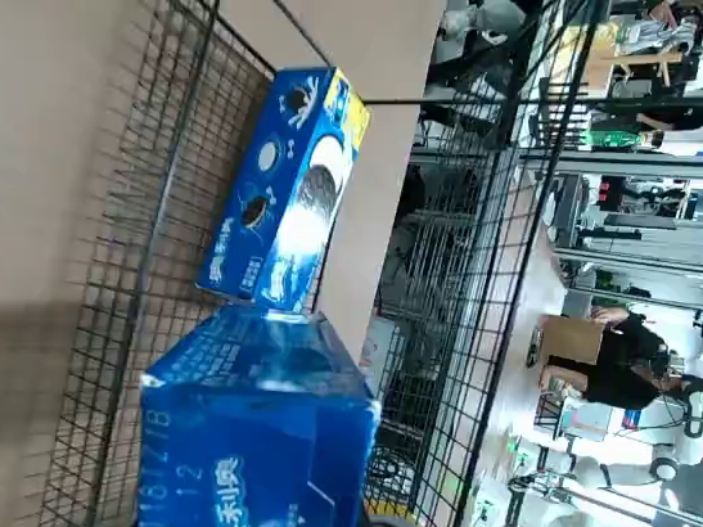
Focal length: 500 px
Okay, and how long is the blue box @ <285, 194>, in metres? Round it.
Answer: Approx. 0.17 m.
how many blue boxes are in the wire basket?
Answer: Two
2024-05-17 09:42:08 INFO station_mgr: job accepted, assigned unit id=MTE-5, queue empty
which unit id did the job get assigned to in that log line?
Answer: The job was assigned to unit MTE-5.
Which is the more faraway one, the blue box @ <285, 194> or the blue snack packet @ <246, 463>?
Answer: The blue box.
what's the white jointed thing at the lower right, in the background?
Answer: It's a robot arm.
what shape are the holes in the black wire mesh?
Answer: Rectangular
